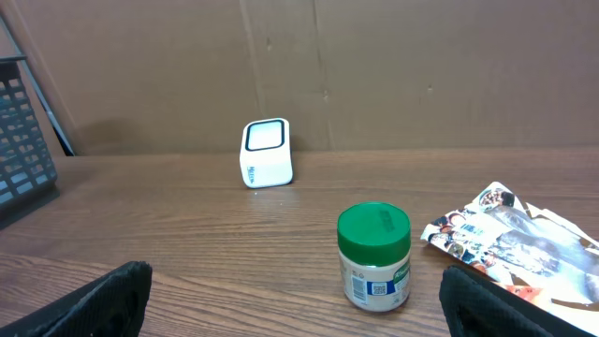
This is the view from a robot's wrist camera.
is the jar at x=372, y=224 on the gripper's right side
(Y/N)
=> Y
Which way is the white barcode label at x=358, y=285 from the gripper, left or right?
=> right
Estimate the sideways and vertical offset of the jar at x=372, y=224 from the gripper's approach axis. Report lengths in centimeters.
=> 6.8 centimeters to the right, then 8.9 centimeters down
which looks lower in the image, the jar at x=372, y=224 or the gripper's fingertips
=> the gripper's fingertips
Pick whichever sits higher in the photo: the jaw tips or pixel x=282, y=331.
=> the jaw tips
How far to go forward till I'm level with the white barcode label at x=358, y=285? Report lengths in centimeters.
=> 13.3 centimeters
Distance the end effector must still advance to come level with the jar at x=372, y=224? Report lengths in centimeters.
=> 15.7 centimeters
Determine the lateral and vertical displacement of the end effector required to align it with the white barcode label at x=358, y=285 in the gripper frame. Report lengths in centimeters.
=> 5.5 centimeters to the right, then 13.9 centimeters down
